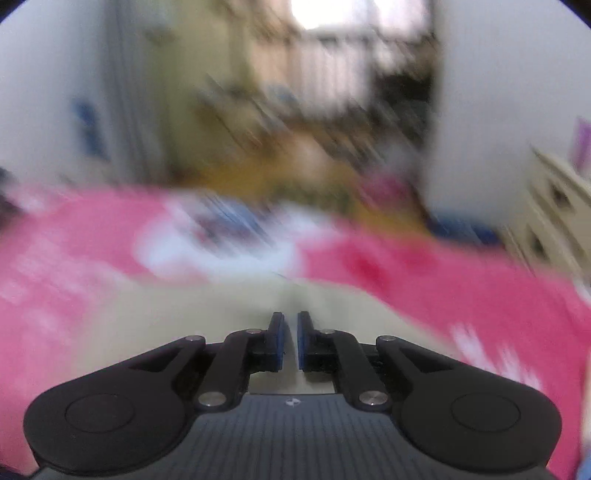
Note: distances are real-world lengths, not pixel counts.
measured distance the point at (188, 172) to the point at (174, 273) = 1494 millimeters
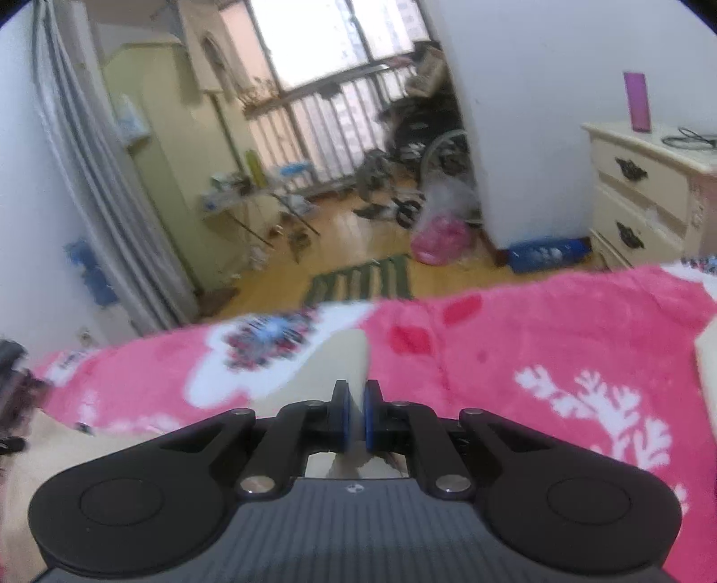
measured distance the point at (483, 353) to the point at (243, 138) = 2302 millimeters
